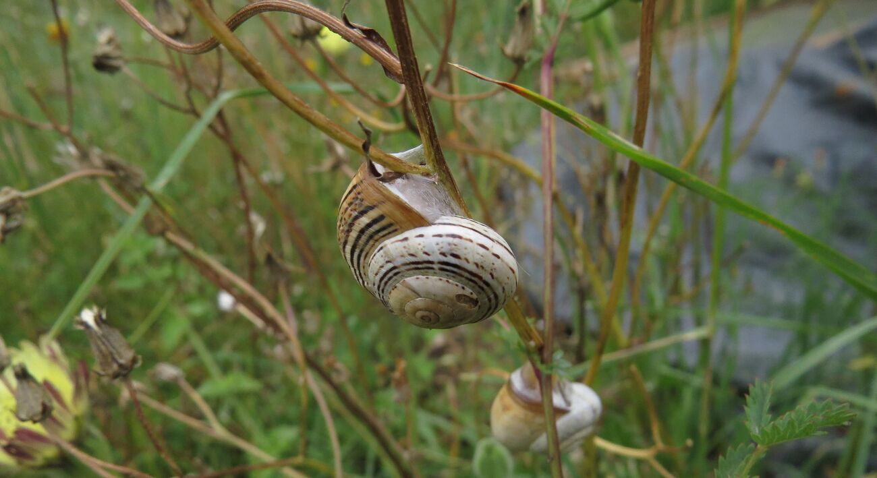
[request] Quick one: the striped snail shell near 421,248 or the green leaf near 156,189, which is farther out from the camera? Use a full sentence.
[reply] As for the green leaf near 156,189 and the striped snail shell near 421,248, the farther away is the green leaf.
[request] Before I go further, how long is the striped snail shell near 421,248? Use a full sentence.
[reply] The true length of the striped snail shell near 421,248, not its pixel size, is 1.8 cm.
